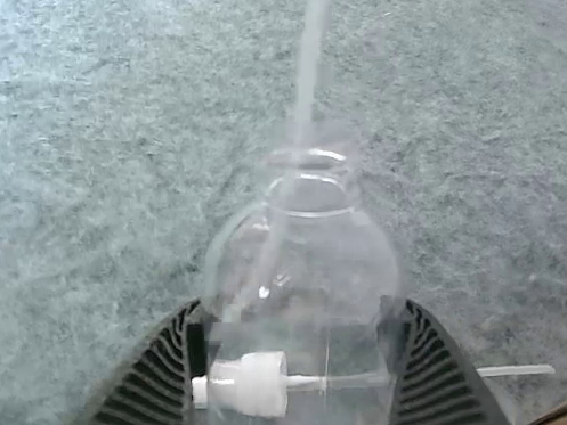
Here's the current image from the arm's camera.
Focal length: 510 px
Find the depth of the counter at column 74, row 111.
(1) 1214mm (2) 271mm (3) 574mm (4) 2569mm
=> 2
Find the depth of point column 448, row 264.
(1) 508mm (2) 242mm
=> 2
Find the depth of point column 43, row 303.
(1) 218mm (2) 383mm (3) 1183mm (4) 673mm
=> 1
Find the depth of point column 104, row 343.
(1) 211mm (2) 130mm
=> 1
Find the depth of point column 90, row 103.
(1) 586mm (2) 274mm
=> 2
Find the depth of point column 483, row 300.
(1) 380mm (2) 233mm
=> 2
